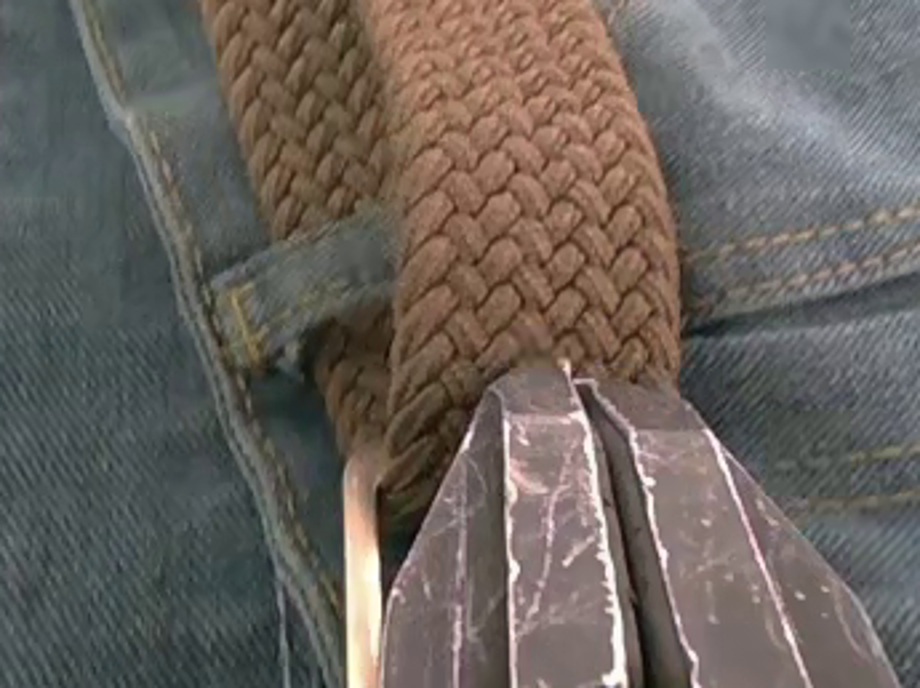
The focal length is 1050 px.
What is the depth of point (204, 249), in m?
0.126
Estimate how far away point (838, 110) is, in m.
0.158
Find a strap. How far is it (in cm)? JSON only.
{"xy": [489, 116], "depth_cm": 11.2}
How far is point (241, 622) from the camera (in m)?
0.106
